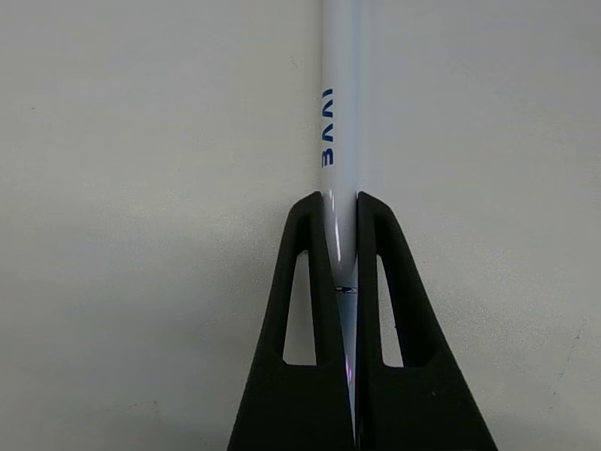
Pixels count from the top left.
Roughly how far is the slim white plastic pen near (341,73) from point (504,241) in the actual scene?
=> They're about 72 mm apart.
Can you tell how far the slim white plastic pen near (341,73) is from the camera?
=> Maybe 149 mm.
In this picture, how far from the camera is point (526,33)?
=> Maybe 159 mm.
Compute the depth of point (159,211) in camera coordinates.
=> The camera is 147 mm from point (159,211).
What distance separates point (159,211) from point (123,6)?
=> roughly 68 mm
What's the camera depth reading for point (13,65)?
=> 153 mm from the camera.
